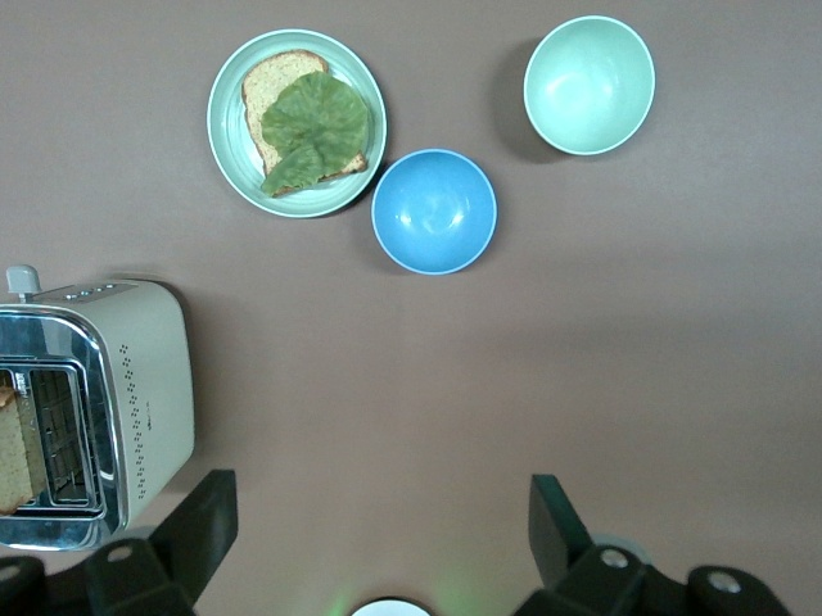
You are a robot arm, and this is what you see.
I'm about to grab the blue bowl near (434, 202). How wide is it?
13.6 centimetres
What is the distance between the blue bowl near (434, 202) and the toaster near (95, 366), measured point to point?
38.3 centimetres
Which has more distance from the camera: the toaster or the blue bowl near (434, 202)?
The blue bowl
